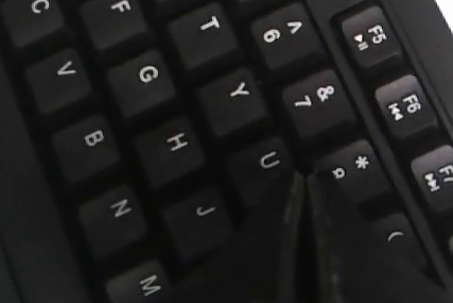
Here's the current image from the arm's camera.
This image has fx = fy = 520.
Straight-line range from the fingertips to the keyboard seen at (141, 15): 0.069 meters.
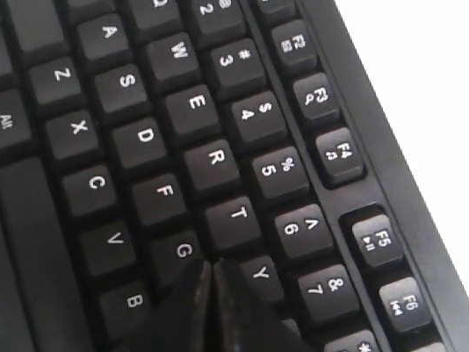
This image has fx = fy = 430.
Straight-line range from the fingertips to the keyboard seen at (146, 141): 0.056 meters.
